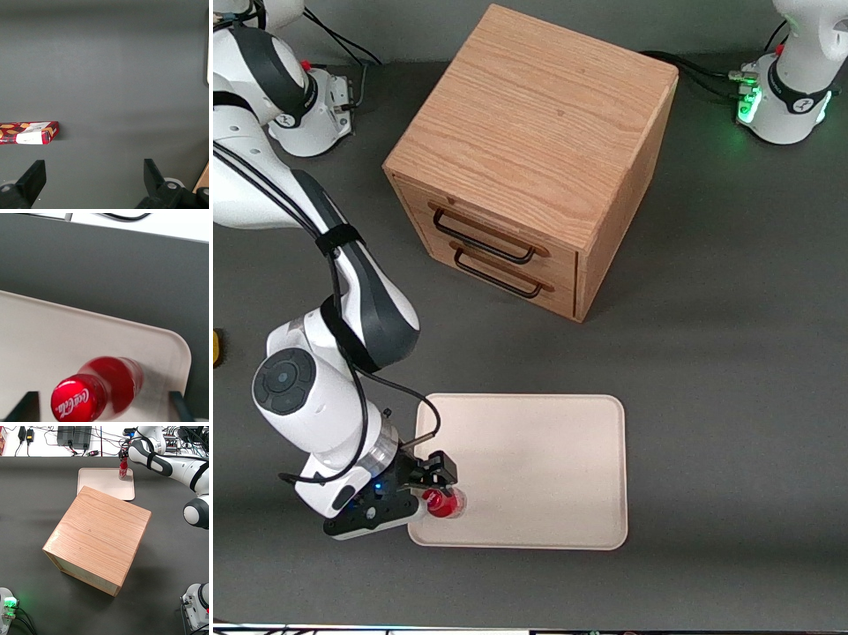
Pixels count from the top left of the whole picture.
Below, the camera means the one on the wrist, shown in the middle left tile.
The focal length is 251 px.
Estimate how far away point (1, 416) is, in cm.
32.7
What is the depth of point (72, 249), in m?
0.358
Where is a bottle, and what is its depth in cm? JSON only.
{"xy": [100, 394], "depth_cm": 14.3}
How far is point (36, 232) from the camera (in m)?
0.372
